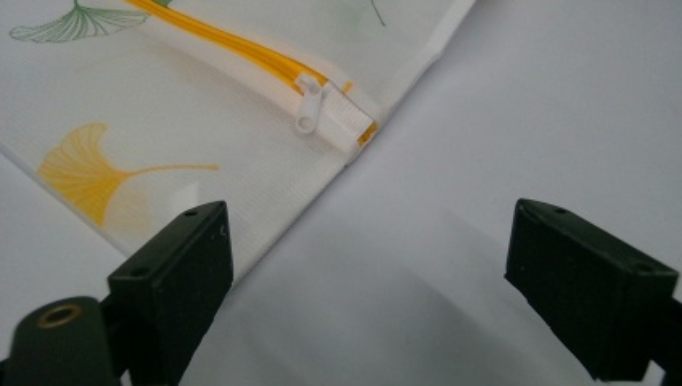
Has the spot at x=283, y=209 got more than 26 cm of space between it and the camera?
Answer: no
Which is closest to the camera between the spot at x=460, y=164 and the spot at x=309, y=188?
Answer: the spot at x=309, y=188
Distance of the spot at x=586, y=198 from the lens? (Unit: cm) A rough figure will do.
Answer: roughly 17 cm
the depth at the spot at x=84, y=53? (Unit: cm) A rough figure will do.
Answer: roughly 17 cm
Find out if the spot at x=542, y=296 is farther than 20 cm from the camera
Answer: no
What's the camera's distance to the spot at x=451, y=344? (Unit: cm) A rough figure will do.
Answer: roughly 12 cm
